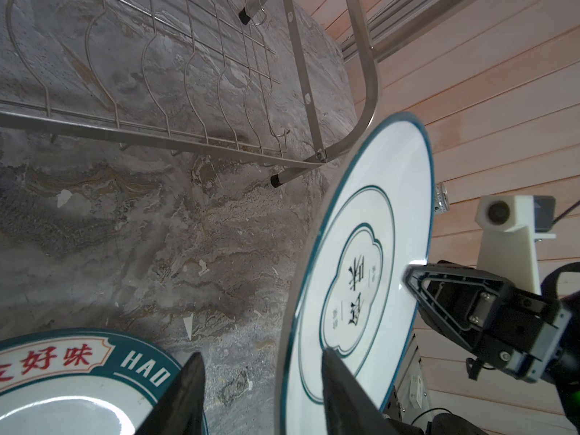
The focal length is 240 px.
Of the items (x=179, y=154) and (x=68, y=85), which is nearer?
(x=68, y=85)

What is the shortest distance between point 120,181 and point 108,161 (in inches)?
0.62

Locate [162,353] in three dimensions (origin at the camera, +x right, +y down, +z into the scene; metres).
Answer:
(-0.091, 0.090, 0.162)

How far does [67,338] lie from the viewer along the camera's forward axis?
0.409 ft

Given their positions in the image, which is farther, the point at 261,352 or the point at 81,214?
the point at 261,352

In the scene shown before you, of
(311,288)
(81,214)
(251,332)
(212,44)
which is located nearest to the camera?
(311,288)

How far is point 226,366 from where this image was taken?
0.226 metres

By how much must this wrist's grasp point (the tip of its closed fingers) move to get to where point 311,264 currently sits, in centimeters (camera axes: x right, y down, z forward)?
(2.0, -3.6, 0.8)

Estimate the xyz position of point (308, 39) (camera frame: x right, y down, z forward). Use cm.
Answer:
(3.5, -34.6, 52.5)

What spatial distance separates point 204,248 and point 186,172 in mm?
73

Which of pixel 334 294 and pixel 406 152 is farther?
pixel 406 152

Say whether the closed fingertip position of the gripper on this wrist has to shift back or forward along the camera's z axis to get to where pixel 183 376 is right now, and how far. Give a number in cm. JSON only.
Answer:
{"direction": "back", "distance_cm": 1.7}

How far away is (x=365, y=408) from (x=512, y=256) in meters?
0.261

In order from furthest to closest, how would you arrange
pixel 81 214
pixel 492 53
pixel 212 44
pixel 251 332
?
pixel 492 53
pixel 212 44
pixel 251 332
pixel 81 214

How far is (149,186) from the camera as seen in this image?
201mm

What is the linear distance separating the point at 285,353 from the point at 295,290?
0.022 meters

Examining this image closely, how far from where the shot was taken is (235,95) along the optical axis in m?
0.311

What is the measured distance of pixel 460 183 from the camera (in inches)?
24.12

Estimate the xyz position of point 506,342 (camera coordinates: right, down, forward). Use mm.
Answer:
(177, 97, 221)

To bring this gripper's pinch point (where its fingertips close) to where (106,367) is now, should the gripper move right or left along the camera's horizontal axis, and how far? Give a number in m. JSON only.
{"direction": "left", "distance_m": 0.108}

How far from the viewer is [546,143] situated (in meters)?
0.535

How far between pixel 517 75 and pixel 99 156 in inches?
29.03

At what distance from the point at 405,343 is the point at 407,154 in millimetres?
163

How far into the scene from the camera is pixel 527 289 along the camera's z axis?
0.780 ft

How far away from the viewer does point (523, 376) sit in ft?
0.691

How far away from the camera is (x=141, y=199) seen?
0.195 metres

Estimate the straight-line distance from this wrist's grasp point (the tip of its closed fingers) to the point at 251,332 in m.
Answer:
0.180
